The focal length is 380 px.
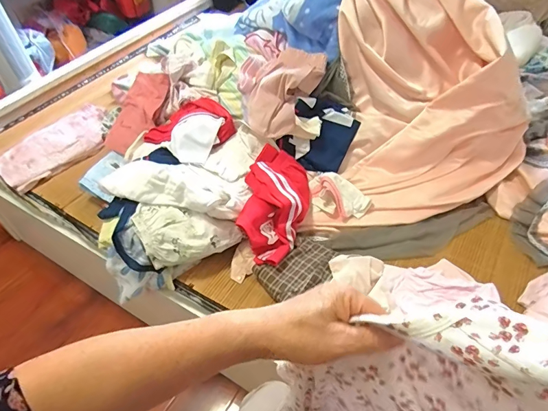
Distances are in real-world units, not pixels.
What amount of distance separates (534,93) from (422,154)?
0.46 metres

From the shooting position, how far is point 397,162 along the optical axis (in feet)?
3.06

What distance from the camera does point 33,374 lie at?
0.959 ft

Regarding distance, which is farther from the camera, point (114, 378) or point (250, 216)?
point (250, 216)

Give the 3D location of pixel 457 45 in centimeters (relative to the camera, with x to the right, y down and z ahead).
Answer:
(42.2, -37.0, 88.7)

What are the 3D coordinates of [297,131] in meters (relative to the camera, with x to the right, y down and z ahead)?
(0.058, -0.179, 0.935)

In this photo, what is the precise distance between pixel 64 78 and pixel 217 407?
1226 mm

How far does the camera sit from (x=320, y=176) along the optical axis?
938 millimetres

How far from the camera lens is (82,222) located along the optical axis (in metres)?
1.00

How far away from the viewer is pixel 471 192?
3.029 feet

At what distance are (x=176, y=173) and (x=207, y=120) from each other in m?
0.17

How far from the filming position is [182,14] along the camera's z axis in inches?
68.15

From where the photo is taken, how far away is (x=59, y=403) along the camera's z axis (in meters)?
0.29

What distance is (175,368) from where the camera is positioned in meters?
0.31

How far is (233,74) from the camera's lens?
99.3 centimetres

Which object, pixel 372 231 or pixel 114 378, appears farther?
pixel 372 231

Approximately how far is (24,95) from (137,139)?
2.048 ft

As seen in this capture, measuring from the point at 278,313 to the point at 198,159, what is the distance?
64.5 centimetres

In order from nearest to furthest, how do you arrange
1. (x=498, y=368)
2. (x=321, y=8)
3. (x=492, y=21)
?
(x=498, y=368) < (x=492, y=21) < (x=321, y=8)

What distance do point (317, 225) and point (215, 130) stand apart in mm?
333

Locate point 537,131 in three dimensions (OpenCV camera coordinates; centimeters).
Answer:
(71.5, -20.0, 104.4)

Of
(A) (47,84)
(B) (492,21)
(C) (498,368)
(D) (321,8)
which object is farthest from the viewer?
(A) (47,84)

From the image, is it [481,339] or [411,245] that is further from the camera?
[411,245]
